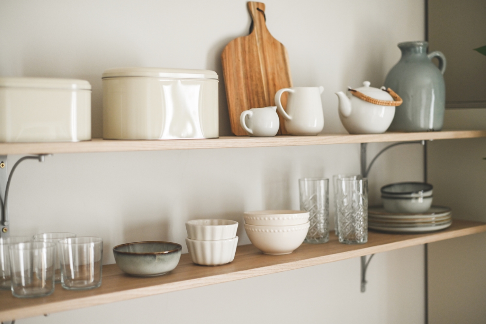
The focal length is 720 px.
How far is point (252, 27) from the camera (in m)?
1.881
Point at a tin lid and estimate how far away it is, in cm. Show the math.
Pixel: (158, 73)
Opposite edges: (103, 72), (217, 74)
Size in the image = √((217 − 103)² + (74 − 72)²) = 114 px
True size ≈ 24.5 cm
Distance = focal length × true size ÷ size in the image = 720 × 24.5 ÷ 114 = 154.7 cm
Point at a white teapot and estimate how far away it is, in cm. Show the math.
Pixel: (367, 109)
Opposite edges: (339, 114), (401, 103)
Size in the image = √((401 − 339)² + (114 − 103)²) = 63 px
True size ≈ 16.4 cm
Distance = focal length × true size ÷ size in the image = 720 × 16.4 ÷ 63 = 187.4 cm
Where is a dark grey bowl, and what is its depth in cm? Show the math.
Pixel: (147, 257)
Opposite edges: (114, 258), (180, 256)
Size in the image = √((180 − 114)² + (258 − 256)²) = 66 px
True size ≈ 14.3 cm
Distance = focal length × true size ÷ size in the image = 720 × 14.3 ÷ 66 = 156.0 cm
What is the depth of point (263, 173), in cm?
194.2
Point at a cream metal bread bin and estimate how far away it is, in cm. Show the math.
Pixel: (159, 103)
Opposite edges: (103, 102), (216, 104)
Size in the image = √((216 − 103)² + (104 − 102)²) = 113 px
True size ≈ 24.6 cm
Distance = focal length × true size ÷ size in the image = 720 × 24.6 ÷ 113 = 156.7 cm
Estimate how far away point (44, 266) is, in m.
1.467
